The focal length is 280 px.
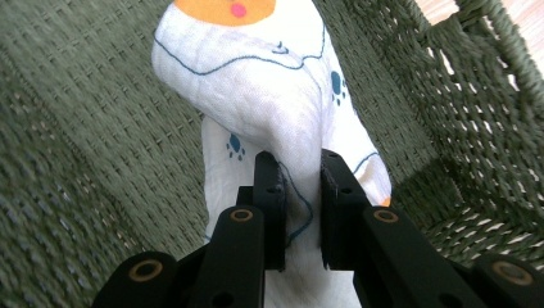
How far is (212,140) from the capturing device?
0.155 meters

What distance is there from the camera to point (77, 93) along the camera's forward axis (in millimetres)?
225

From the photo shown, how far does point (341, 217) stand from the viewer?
0.078 m

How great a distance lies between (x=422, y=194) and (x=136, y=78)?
0.844ft

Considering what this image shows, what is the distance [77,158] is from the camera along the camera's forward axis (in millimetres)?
226

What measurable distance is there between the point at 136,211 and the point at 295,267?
0.189 metres

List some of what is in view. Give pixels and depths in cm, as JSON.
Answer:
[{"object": "white cloth", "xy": [270, 96], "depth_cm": 8.9}]

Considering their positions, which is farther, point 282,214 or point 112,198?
point 112,198

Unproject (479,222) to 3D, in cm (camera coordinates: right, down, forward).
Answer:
(15.8, 5.2, 21.1)

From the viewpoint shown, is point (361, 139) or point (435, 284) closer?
point (435, 284)

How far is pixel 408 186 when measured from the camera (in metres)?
0.236

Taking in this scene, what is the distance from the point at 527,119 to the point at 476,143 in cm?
5.2

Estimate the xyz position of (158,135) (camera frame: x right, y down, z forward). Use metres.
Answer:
(-0.094, -0.016, 0.230)

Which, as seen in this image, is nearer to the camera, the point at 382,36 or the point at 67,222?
the point at 67,222

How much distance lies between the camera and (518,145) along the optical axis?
14.4 centimetres

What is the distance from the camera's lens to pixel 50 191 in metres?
0.185

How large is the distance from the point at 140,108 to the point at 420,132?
0.232m

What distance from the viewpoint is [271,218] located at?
0.257ft
